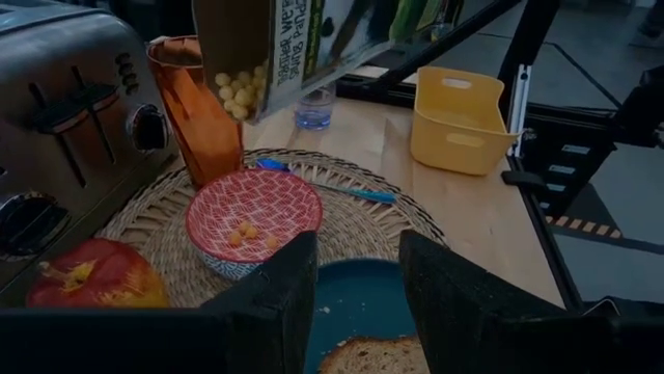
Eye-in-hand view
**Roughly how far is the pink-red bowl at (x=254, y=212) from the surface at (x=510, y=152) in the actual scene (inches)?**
17.5 inches

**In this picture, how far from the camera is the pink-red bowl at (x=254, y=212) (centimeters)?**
31.5 centimeters

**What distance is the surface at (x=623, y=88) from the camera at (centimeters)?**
320.1 centimeters

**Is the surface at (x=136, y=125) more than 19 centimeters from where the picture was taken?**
Yes

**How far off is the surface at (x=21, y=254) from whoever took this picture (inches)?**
10.0 inches

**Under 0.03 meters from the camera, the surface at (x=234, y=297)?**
No

